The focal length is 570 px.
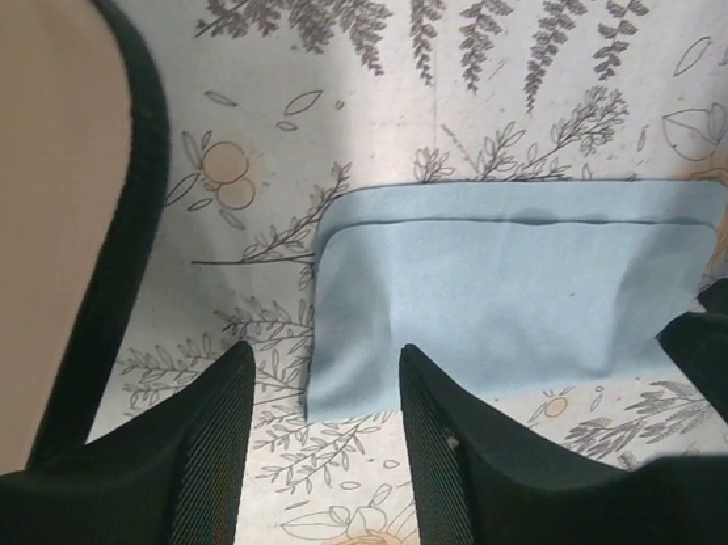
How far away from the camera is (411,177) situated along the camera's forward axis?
0.143 m

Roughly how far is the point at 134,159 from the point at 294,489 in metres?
0.140

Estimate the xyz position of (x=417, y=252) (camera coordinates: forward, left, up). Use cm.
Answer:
(15.4, -1.4, 0.5)

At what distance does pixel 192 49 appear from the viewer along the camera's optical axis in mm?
112

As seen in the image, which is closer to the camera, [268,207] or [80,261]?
[80,261]

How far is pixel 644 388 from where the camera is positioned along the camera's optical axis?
0.222 m

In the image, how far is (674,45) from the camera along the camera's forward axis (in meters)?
0.153

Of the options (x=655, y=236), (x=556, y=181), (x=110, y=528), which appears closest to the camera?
(x=110, y=528)

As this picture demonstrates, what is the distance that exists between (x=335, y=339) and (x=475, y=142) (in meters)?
0.065

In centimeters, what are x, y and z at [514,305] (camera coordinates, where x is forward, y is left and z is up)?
(17.6, -4.6, -1.0)

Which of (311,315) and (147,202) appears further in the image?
(311,315)

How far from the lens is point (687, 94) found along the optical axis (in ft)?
0.534

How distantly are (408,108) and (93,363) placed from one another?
0.090m

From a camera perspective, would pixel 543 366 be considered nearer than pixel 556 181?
No

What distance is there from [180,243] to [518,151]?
0.090 m

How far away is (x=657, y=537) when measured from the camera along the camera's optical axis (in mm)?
37

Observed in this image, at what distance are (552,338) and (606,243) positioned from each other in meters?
0.035

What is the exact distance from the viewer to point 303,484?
0.181 meters

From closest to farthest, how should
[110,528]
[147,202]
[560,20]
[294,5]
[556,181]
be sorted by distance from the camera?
1. [110,528]
2. [147,202]
3. [294,5]
4. [560,20]
5. [556,181]

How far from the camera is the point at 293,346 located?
15.4 centimetres

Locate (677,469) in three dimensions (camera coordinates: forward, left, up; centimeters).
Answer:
(3.5, -1.9, -1.2)

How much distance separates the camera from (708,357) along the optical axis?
16.6 centimetres

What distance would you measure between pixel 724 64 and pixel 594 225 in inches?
2.18
